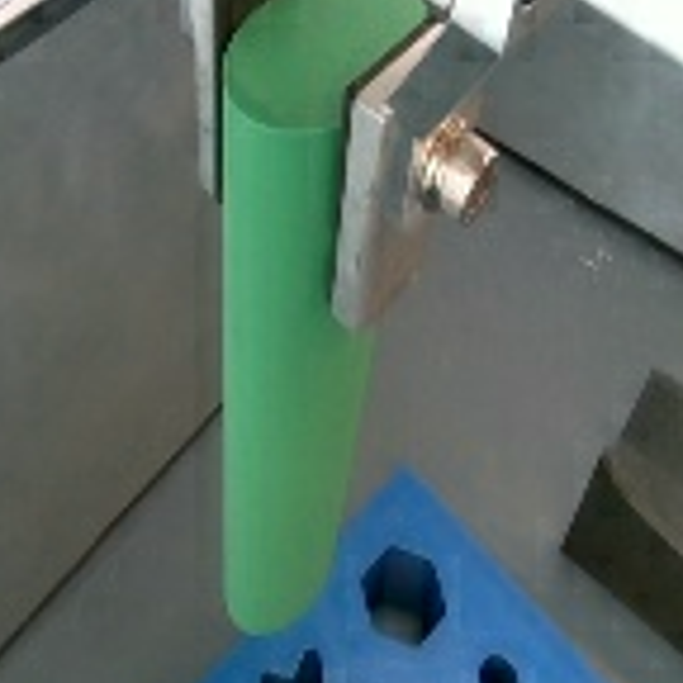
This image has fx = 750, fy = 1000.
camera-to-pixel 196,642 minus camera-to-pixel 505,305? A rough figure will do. About -15 cm.
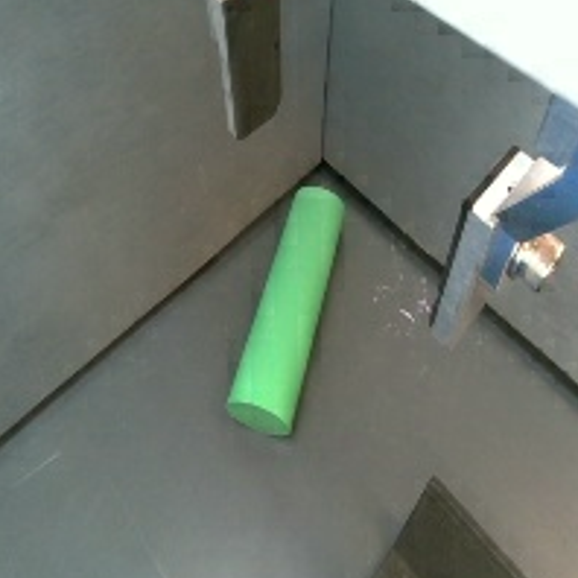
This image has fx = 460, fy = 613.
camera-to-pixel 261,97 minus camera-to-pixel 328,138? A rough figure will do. About -23 cm.
